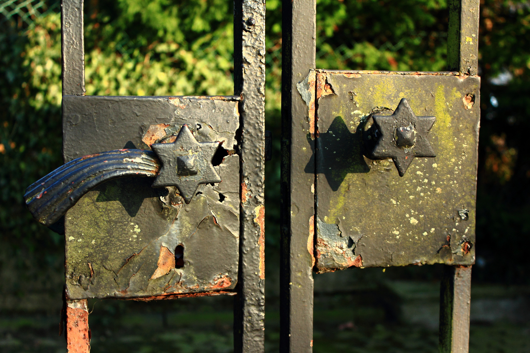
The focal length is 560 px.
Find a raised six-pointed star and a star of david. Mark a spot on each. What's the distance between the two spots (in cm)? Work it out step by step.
Raised six-pointed star: at (403, 136), depth ≈ 42.2 cm
Star of david: at (186, 163), depth ≈ 40.3 cm
Offset across the image ≈ 16.4 cm
Depth offset = 42.2 − 40.3 = 1.9 cm
Straight-line distance = √(offset across the image² + depth offset²) = √(16.4² + 1.9²) = 16.5 cm
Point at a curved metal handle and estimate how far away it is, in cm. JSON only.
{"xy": [121, 164], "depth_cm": 39.7}
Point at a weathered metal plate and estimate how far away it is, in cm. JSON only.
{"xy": [145, 213], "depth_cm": 43.0}
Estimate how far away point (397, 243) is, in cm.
47.0
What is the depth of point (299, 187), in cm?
44.6
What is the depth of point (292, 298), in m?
0.452
